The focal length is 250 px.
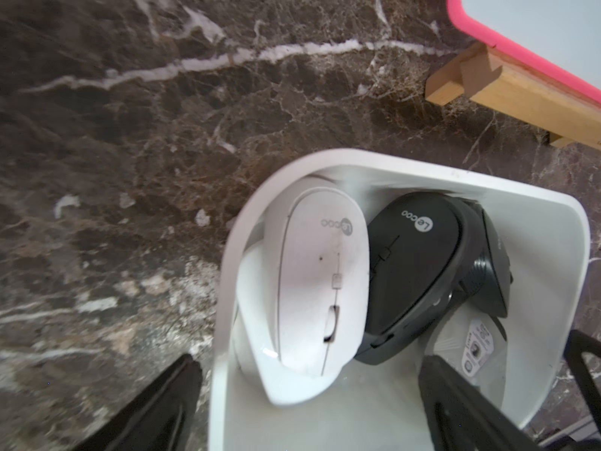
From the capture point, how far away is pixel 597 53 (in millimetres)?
118

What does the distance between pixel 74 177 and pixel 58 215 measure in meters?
0.019

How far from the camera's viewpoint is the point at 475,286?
16.8 centimetres

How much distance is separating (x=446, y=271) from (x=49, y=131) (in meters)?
0.207

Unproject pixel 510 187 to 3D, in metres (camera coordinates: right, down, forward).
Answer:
(0.115, -0.019, 0.133)

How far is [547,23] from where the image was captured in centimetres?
10.7

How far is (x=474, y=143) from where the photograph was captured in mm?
202

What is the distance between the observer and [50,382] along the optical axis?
13.8 cm

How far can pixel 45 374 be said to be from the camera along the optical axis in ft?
0.447

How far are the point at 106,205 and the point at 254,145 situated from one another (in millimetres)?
81

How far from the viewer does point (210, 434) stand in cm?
9.7

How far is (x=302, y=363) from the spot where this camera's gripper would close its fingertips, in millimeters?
23

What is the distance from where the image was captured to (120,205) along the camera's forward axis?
0.438 ft

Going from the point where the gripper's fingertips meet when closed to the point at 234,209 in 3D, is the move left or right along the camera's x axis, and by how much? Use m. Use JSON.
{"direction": "left", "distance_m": 0.043}

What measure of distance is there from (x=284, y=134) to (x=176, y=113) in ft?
0.191

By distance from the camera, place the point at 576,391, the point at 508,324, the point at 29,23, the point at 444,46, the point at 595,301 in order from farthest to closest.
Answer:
1. the point at 576,391
2. the point at 595,301
3. the point at 508,324
4. the point at 444,46
5. the point at 29,23

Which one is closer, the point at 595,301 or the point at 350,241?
the point at 350,241

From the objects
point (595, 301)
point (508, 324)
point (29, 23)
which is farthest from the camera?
point (595, 301)

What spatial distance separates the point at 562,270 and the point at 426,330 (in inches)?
4.06

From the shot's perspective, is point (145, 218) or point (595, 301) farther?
point (595, 301)

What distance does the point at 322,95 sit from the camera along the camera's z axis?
15.6cm

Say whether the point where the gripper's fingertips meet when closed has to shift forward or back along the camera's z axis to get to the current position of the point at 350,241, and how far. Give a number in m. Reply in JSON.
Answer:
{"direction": "forward", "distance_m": 0.029}

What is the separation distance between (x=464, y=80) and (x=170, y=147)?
0.165m

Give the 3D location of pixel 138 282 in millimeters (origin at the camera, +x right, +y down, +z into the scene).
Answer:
(-89, 29, 143)

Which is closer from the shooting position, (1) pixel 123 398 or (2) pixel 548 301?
(1) pixel 123 398

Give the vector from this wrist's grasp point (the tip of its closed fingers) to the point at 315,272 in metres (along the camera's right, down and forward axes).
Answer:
(0.003, -0.030, 0.021)

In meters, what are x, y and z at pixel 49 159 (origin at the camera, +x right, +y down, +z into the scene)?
(-0.116, -0.029, 0.121)
